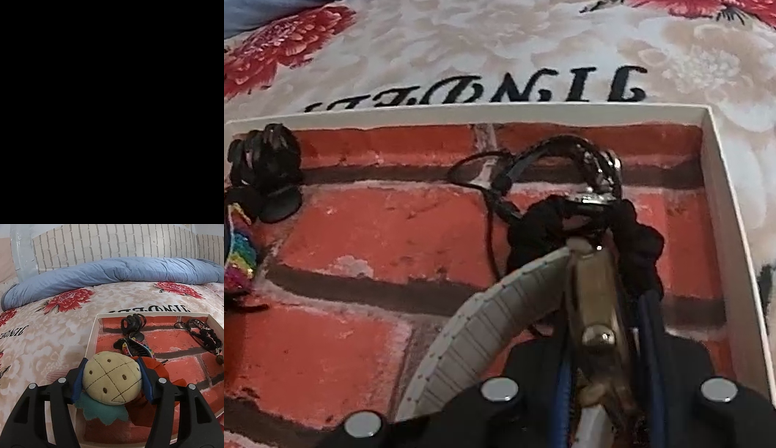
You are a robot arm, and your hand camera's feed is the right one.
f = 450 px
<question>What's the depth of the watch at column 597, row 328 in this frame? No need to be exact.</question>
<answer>4 inches</answer>
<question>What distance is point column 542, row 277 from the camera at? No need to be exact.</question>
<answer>5 inches</answer>
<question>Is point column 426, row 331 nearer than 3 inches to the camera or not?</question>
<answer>No</answer>
